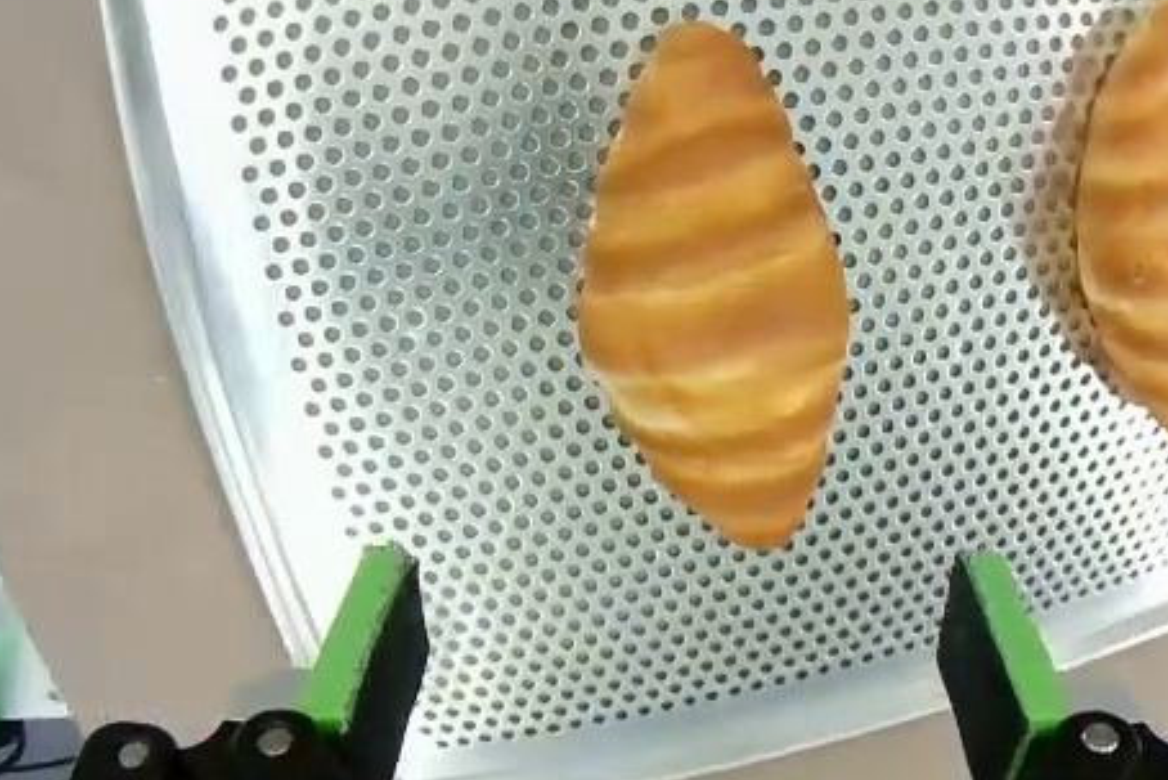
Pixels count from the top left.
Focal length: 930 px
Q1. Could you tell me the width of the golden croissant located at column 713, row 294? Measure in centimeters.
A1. I'd say 6.7 centimeters.

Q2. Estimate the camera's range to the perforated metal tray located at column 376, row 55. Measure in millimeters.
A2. Roughly 231 millimeters from the viewpoint.

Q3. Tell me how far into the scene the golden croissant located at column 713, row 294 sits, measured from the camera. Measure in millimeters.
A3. 220 millimeters or so.

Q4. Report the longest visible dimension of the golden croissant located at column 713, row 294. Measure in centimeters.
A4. It measures roughly 11.8 centimeters.

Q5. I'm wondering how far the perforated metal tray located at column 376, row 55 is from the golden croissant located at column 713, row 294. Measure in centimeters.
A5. Around 10.9 centimeters.

